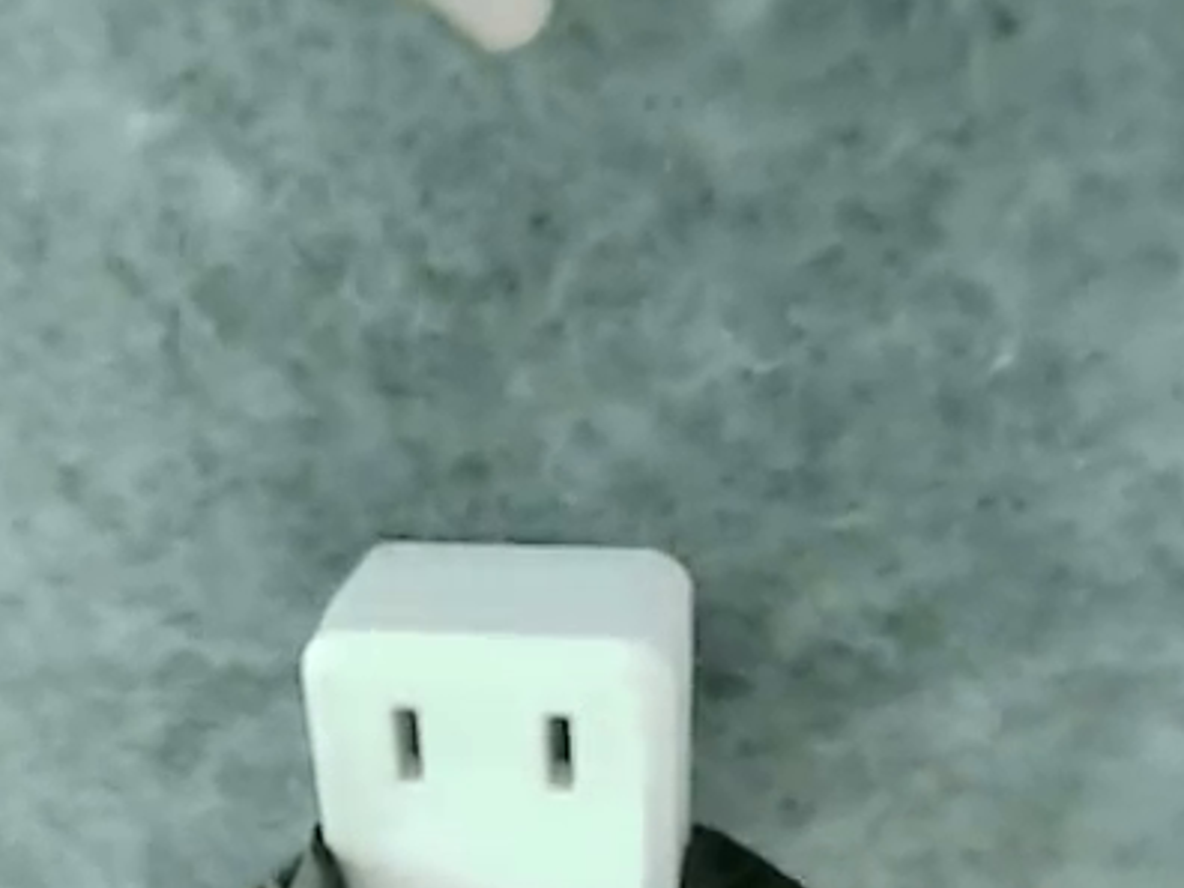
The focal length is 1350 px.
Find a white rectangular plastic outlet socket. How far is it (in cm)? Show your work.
Pixel: (497, 692)
Opposite edges: (324, 829), (686, 835)
Span in the image = sqrt((686 - 324)**2 + (835 - 829)**2) = 362 px
Real span ~ 3.0 cm
Distance = focal length * real span / span in the image = 1350 * 3.0 / 362 = 11.2 cm
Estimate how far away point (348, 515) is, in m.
0.119
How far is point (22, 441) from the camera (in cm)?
11.5
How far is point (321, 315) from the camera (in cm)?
11.1
